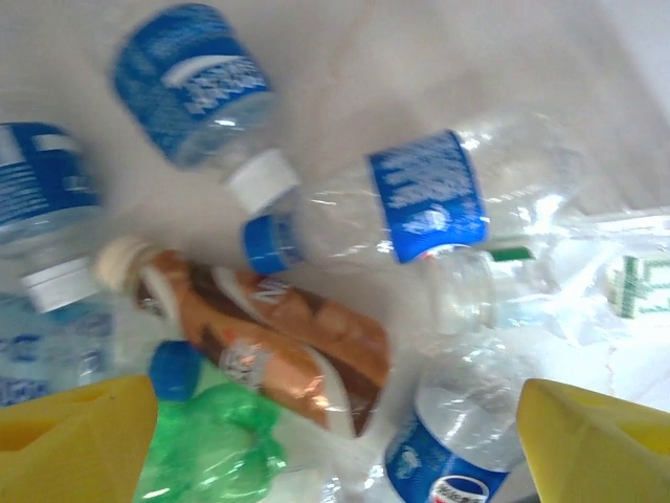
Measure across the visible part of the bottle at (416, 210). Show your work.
Actual size ≈ 4.8 cm
Edges: (402, 146), (425, 251)
Size in the image = √((425 − 402)² + (251 − 146)²) = 107 px
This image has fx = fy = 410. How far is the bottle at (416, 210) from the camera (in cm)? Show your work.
Depth = focal length × actual size / size in the image = 410 × 4.8 / 107 = 18.4 cm
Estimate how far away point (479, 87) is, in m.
0.220
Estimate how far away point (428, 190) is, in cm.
17.4
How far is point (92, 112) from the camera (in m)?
0.234
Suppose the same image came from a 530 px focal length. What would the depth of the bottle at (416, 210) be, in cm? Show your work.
Depth = focal length × actual size / size in the image = 530 × 4.8 / 107 = 23.8 cm
